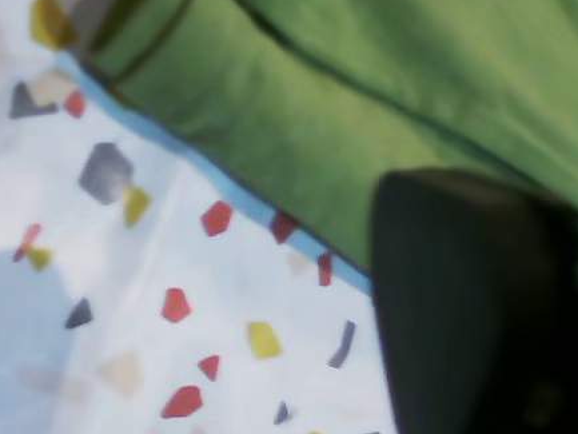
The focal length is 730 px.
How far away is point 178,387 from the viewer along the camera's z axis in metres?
0.173

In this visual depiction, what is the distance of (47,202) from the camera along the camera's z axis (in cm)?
15.3

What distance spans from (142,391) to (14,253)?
1.78 inches

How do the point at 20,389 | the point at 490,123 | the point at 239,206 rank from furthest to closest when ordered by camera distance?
the point at 490,123, the point at 239,206, the point at 20,389

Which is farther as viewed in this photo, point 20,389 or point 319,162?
point 319,162

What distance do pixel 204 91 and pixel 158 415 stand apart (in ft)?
0.253

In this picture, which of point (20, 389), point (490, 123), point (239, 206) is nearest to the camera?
point (20, 389)

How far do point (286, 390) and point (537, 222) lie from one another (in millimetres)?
128

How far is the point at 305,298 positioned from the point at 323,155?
0.128 feet

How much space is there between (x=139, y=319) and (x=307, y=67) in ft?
0.275

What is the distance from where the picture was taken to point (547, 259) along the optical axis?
7.7 cm

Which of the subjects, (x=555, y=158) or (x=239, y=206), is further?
(x=555, y=158)

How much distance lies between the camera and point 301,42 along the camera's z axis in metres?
0.200

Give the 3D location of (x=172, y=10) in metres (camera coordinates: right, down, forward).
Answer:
(-0.026, -0.045, 0.160)

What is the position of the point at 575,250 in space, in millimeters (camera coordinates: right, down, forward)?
(27, 3, 78)

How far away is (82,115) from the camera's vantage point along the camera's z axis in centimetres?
16.1

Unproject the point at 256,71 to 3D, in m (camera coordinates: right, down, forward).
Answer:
(-0.008, -0.034, 0.176)

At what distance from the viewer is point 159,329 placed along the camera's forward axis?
170 millimetres

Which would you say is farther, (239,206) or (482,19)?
(482,19)

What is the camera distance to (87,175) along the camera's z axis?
0.526 ft

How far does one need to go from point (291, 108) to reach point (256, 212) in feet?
0.092

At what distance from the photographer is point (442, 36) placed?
9.32 inches

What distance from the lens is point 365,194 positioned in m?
0.207
